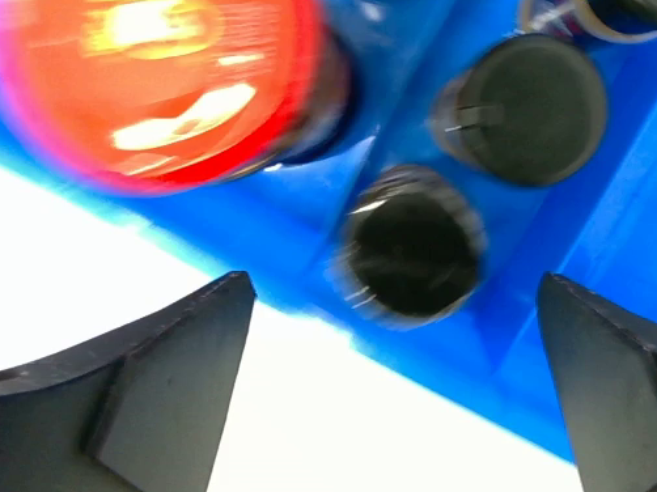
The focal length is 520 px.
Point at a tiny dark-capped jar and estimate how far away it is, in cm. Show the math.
Pixel: (412, 245)
Opposite edges: (357, 302), (463, 196)
Span in pixels = √((463 - 357)² + (302 - 196)²) = 150 px
True span ≈ 4.1 cm
Distance = focal length · true span / span in pixels = 520 · 4.1 / 150 = 14.2 cm
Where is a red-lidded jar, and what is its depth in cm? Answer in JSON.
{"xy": [149, 45], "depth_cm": 10.2}
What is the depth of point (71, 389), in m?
0.072
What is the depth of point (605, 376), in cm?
9.9
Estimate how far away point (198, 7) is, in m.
0.101
